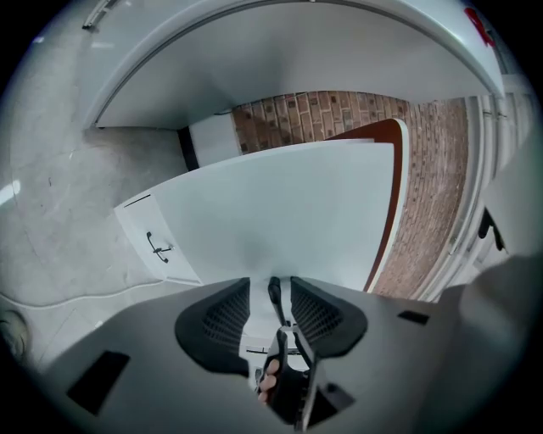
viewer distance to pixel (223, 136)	60.3 cm
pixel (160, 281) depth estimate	42.9 cm
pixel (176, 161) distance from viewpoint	59.2 cm
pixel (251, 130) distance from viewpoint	61.4 cm
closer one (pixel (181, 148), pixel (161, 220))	pixel (161, 220)
